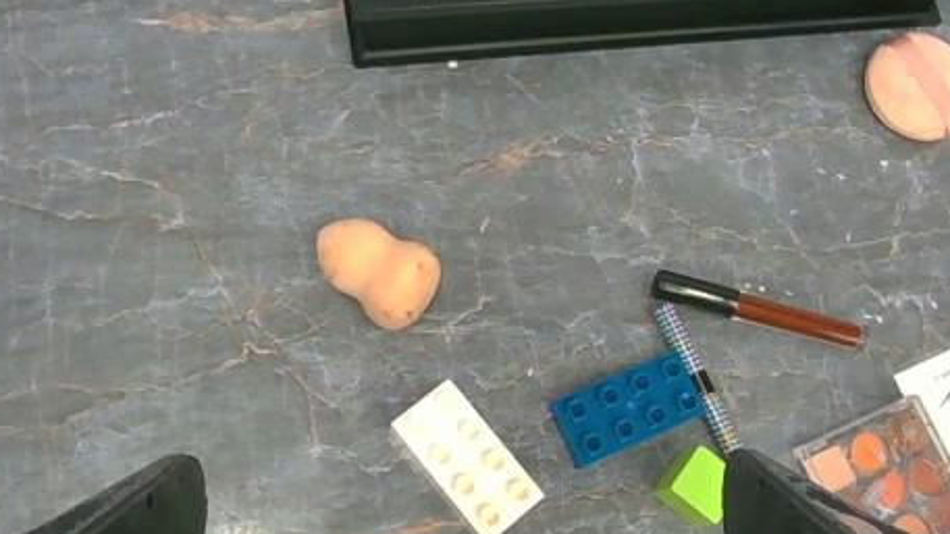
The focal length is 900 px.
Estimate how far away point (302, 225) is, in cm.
40.5
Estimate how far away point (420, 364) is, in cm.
39.8
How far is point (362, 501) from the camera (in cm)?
38.0
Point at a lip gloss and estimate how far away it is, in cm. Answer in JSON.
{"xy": [761, 308], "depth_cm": 41.4}
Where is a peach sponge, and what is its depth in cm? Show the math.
Pixel: (381, 273)
Edge pixels: (332, 223), (426, 307)
Apparent size = sqrt((426 - 332)**2 + (307 - 223)**2) = 126 px
True size ~ 5.5 cm
Distance from the camera = focal length * true size / apparent size = 900 * 5.5 / 126 = 39.3 cm
